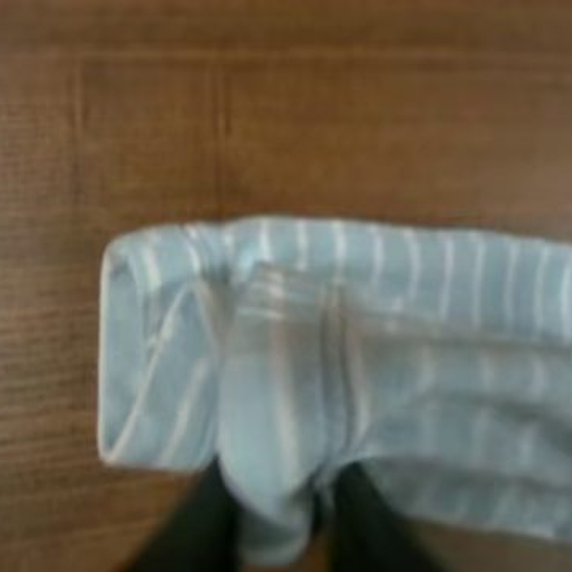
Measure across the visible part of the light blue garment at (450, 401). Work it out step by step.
Physical size ≈ 7.9 cm
Endpoints: (448, 522), (454, 231)
Size in the image = √((454 - 448)² + (522 - 231)²) = 291 px
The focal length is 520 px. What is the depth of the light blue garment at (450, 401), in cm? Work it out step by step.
Distance = focal length · physical size / size in the image = 520 · 7.9 / 291 = 14.1 cm
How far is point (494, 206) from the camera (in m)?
0.157
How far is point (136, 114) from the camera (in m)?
0.134
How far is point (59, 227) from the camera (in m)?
0.129
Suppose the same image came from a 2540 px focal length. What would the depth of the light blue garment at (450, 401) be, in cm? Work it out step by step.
Distance = focal length · physical size / size in the image = 2540 · 7.9 / 291 = 69.0 cm
